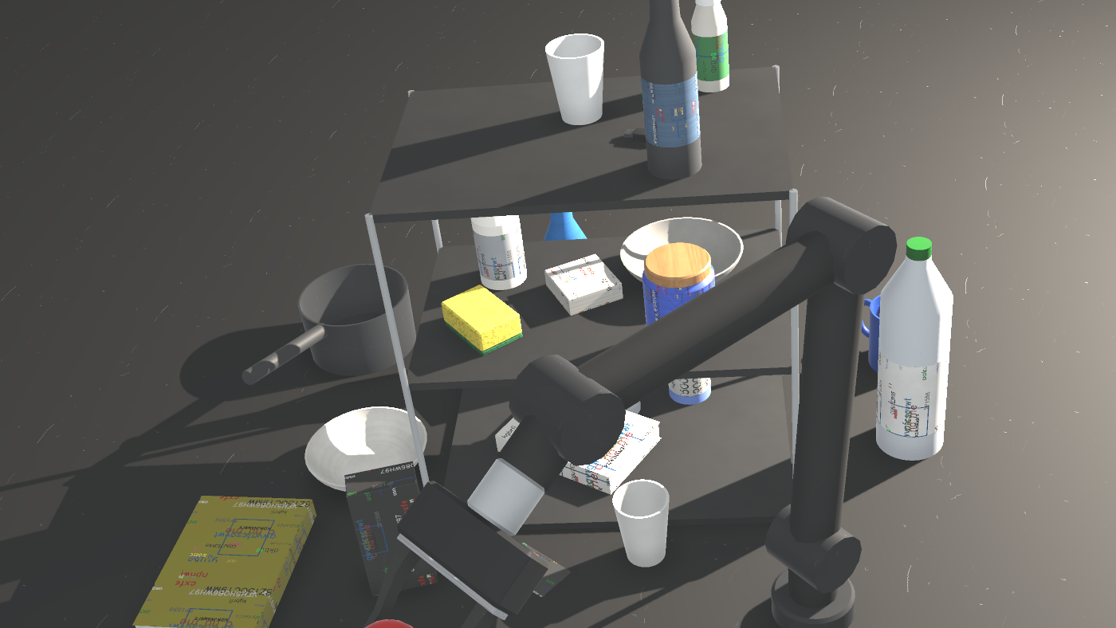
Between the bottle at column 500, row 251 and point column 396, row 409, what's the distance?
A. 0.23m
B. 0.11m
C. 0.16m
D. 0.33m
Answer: D
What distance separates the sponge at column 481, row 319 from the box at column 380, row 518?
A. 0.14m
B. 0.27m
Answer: B
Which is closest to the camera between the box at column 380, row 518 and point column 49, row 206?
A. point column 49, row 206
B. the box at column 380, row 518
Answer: B
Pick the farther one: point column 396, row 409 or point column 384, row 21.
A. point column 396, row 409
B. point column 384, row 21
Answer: B
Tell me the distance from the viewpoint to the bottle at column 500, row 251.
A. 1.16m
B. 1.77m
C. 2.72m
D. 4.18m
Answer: B
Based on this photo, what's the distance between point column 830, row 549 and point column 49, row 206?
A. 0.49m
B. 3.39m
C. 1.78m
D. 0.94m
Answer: C
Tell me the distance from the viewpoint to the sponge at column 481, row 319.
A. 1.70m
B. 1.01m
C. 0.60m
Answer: A
